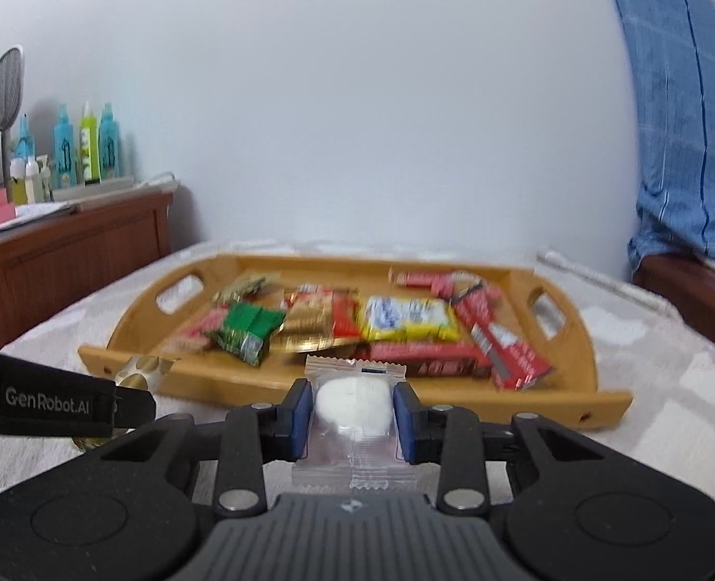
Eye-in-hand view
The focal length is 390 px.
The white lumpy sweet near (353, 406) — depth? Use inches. 5.3 inches
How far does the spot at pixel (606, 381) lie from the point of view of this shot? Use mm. 247 millimetres
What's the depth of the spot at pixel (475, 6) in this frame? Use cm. 55.5 centimetres
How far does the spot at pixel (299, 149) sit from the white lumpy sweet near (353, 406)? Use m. 0.670 metres
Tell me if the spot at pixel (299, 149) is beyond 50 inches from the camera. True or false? false
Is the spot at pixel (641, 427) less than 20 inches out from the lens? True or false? true
